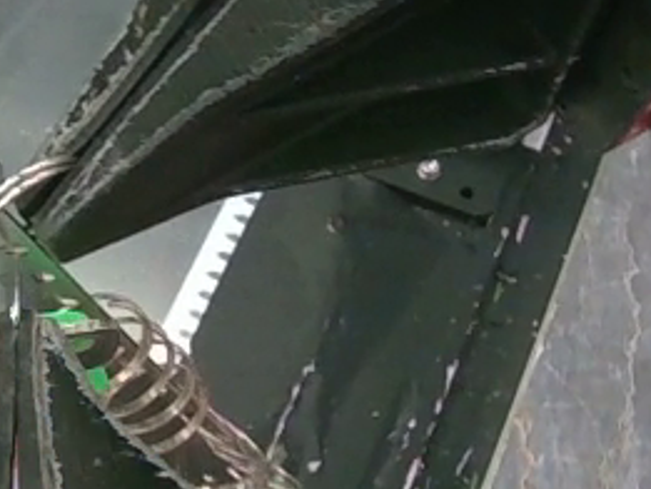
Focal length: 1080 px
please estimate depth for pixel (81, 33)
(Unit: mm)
about 573 millimetres

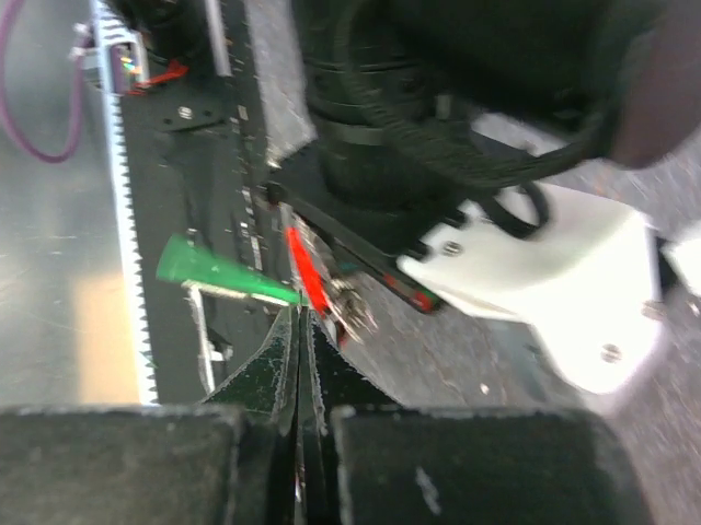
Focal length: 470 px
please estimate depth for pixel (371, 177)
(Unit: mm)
about 163 millimetres

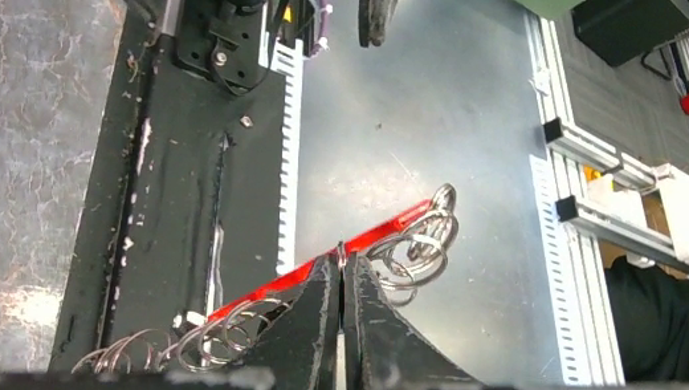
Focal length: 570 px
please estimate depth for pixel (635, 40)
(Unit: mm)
about 3002 millimetres

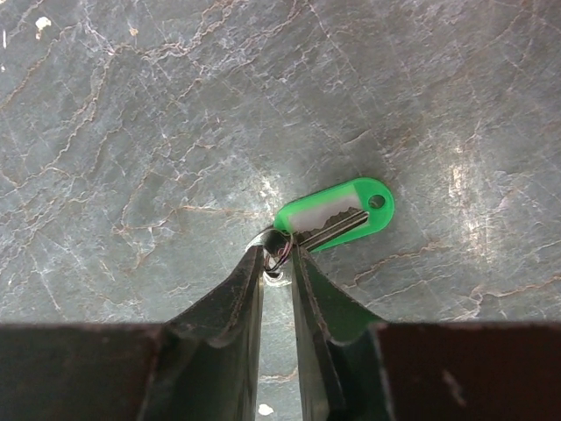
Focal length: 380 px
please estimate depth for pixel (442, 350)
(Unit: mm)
about 33 millimetres

